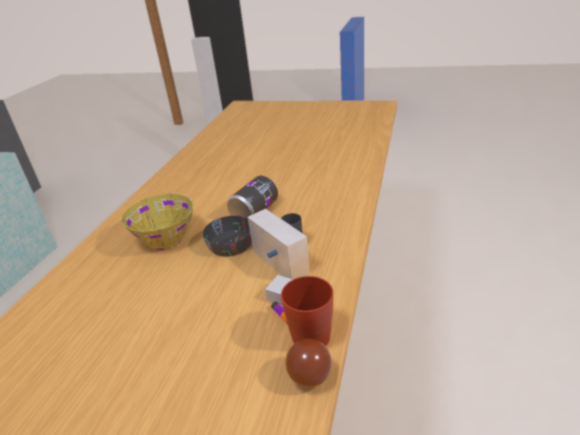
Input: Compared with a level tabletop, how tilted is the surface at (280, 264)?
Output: 90°.
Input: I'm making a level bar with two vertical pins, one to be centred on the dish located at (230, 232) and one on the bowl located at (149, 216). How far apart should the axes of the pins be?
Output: 14.8cm.
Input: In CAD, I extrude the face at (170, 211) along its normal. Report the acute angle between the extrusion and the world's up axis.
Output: 61°.
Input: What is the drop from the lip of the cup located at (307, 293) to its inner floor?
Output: 9.0cm.
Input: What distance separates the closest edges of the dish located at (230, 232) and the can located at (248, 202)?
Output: 1.6cm.
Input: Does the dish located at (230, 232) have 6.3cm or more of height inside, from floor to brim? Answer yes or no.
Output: No.
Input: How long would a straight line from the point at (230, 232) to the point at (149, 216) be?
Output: 18.7cm.
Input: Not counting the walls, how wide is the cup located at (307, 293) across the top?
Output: 7.4cm.
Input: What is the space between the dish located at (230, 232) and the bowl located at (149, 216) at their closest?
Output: 3.4cm.
